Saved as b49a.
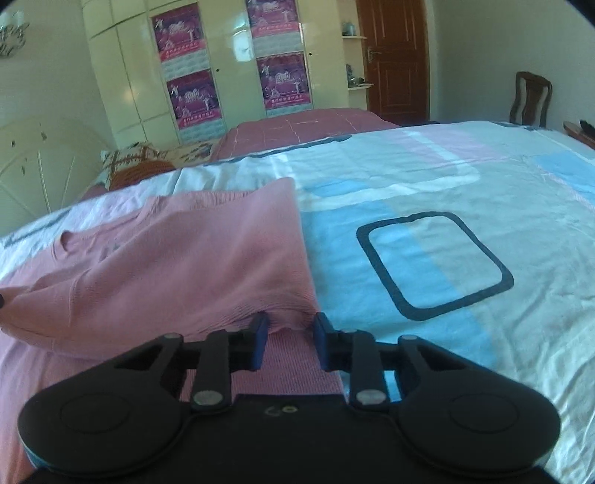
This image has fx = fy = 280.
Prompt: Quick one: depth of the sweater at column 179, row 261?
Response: 0.22 m

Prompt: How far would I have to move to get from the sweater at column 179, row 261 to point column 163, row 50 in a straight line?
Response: 2.34 m

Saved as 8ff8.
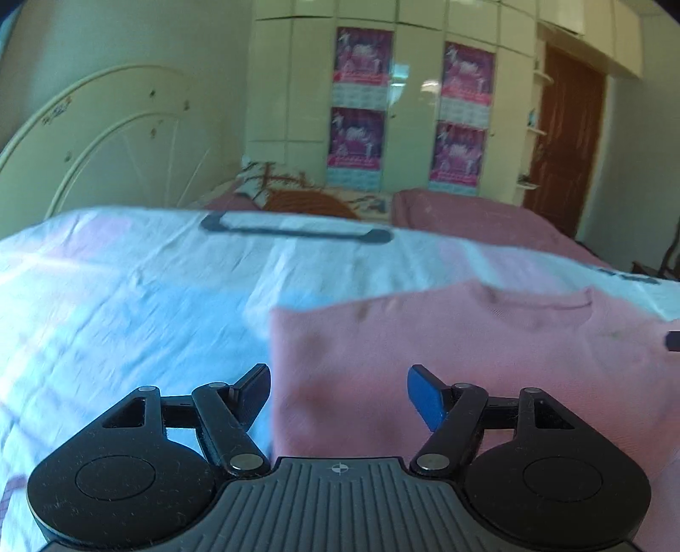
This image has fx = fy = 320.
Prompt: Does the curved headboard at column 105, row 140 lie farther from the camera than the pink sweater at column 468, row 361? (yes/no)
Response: Yes

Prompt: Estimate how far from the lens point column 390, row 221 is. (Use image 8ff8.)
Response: 1.37 m

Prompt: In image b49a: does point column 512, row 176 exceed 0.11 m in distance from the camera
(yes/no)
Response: Yes

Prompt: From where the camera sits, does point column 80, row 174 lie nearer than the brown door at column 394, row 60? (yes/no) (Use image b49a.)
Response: Yes

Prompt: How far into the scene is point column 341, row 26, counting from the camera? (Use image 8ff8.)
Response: 1.60 m

